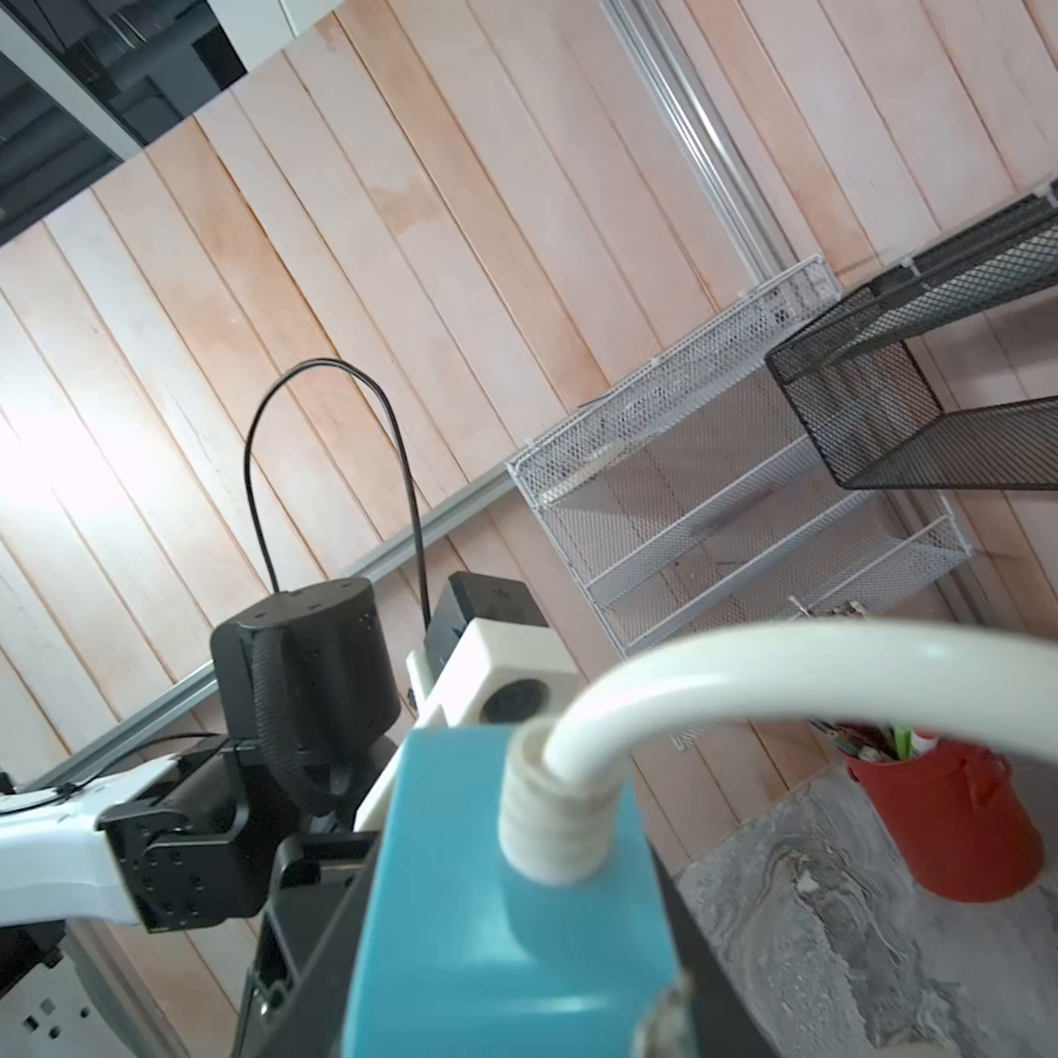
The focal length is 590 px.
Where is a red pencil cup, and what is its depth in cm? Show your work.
Pixel: (952, 813)
Opposite edges: (924, 754), (984, 901)
Size in pixels = √((984 − 924)² + (901 − 754)²) = 159 px
Actual size ≈ 10.8 cm
Distance from the camera = focal length × actual size ÷ size in pixels = 590 × 10.8 ÷ 159 = 40.1 cm
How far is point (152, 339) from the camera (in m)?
0.63
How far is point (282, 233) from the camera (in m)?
0.63
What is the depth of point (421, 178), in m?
0.63
